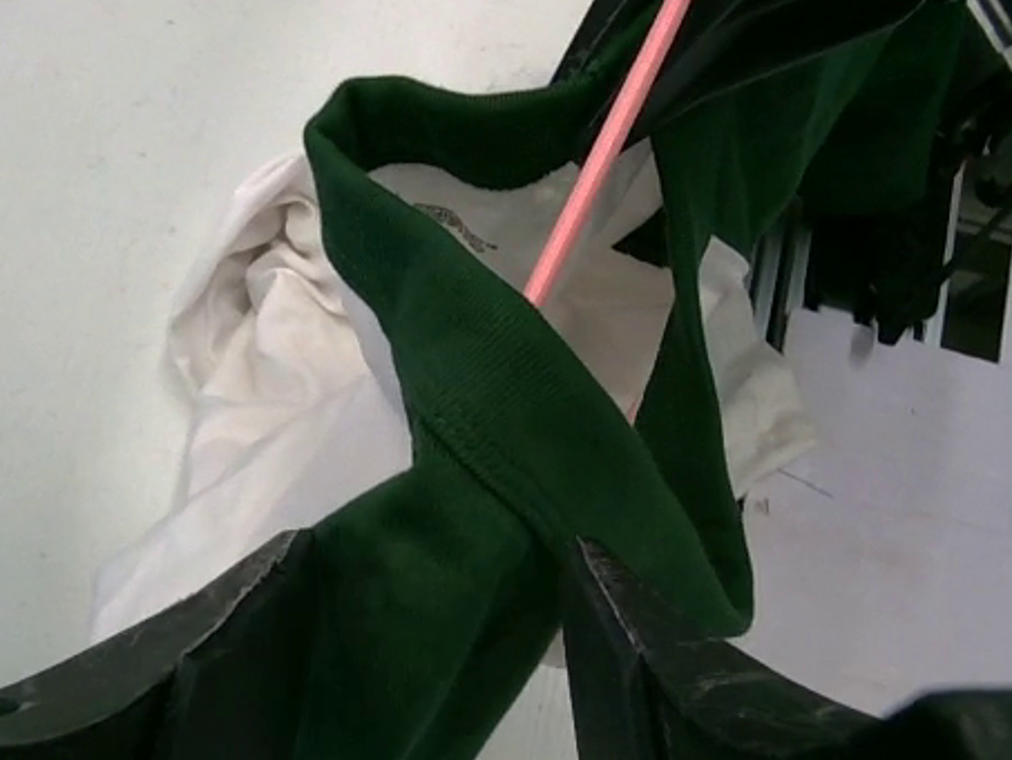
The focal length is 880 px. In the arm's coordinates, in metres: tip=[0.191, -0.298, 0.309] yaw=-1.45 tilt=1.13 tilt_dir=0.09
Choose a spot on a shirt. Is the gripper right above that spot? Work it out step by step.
Shirt: pixel (508, 387)
Going straight down, the gripper lands at: (436, 556)
Error right in the image ≈ 0.011 m
Error up in the image ≈ 0.027 m
Image right, in the arm's axes = (cos(yaw), sin(yaw)) = (cos(-1.45), sin(-1.45)) = (0.121, -0.993)
Image up, in the arm's axes = (-sin(yaw), cos(yaw)) = (0.993, 0.121)
Move = error right × image right + error up × image up = 0.011 × (0.121, -0.993) + 0.027 × (0.993, 0.121) = (0.028, -0.008) m
New position = tip + move = (0.191, -0.298) + (0.028, -0.008) = (0.219, -0.306) m
Length of the move = √(0.028² + (-0.008)²) = 0.029 m
Lined up (within 0.02 m)? 0.029 ≥ 0.02, so no
